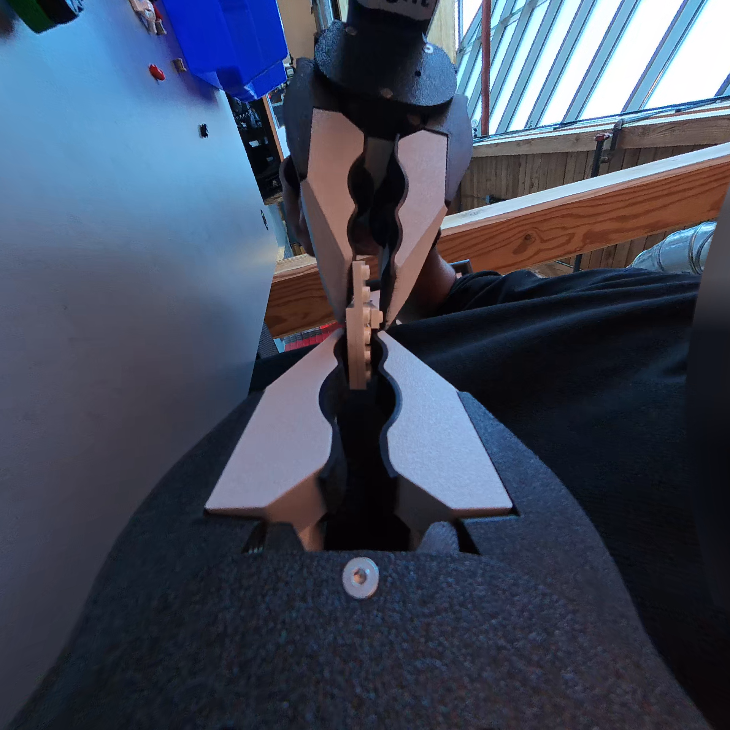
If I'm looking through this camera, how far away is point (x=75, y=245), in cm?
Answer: Around 10.3 centimeters
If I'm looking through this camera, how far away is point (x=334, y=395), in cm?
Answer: Around 10.0 centimeters
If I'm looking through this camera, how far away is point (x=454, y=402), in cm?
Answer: Around 9.3 centimeters
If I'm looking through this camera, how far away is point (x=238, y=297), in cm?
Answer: Around 26.3 centimeters
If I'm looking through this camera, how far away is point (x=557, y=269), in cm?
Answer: Around 345.5 centimeters
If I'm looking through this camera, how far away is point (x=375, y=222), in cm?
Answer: Around 17.9 centimeters
